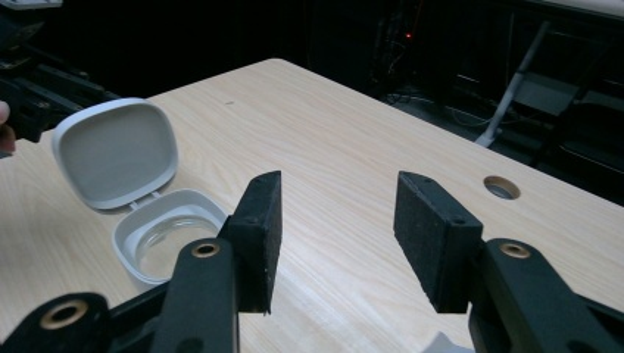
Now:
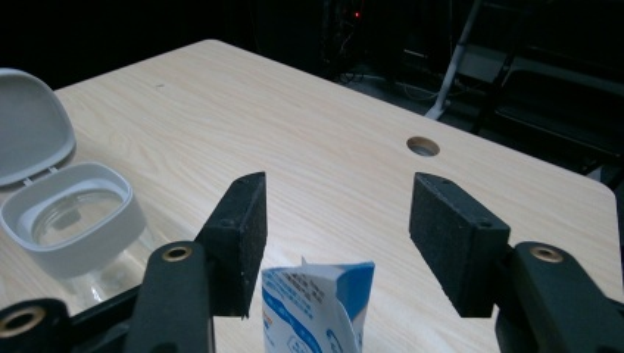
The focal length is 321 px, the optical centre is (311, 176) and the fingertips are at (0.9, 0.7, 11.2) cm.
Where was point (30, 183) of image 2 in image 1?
[136, 206]
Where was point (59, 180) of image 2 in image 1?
[160, 204]
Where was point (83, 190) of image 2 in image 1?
[180, 215]
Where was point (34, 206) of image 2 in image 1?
[138, 229]
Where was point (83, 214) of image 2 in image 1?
[179, 239]
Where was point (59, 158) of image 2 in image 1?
[162, 182]
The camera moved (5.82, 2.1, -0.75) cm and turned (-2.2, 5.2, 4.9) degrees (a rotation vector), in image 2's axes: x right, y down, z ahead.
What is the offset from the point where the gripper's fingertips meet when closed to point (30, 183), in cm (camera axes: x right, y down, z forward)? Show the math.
In image 1: (136, 206)
Lens distortion: small
With the camera's turn undone = (136, 206) rotated by (2.2, -5.2, -4.9) degrees = (100, 212)
Shift in x = 100 - 30 = 70 px
Pixels from centre = 100 - 311 = -211 px
Depth = (focal length * move right - pixels from centre * move ahead) / shift = (321 * 5.82 - (-211) * (-0.75)) / 70 = (1868.22 - 158.25) / 70 = 1709.97 / 70 = 24.4 cm
Right of the camera ~ -21.6 cm
Down from the camera ~ 0.5 cm
Offset = (right, down, depth) - fingertips = (-21.6, 0.5, 24.4) - (0.9, 0.7, 11.2) = (-22.5, -0.2, 13.2) cm
If I closed now, would that point be between the fingertips? no
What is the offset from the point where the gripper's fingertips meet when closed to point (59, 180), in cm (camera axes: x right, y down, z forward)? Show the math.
In image 1: (160, 204)
Lens distortion: small
With the camera's turn undone = (160, 204) rotated by (2.2, -5.2, -4.9) degrees = (126, 207)
Shift in x = 126 - 59 = 67 px
Pixels from centre = 126 - 311 = -185 px
Depth = (focal length * move right - pixels from centre * move ahead) / shift = (321 * 5.82 - (-185) * (-0.75)) / 67 = (1868.22 - 138.75) / 67 = 1729.47 / 67 = 25.8 cm
Right of the camera ~ -20.5 cm
Down from the camera ~ 0.3 cm
Offset = (right, down, depth) - fingertips = (-20.5, 0.3, 25.8) - (0.9, 0.7, 11.2) = (-21.4, -0.4, 14.6) cm
If I closed now, would that point be between the fingertips? no
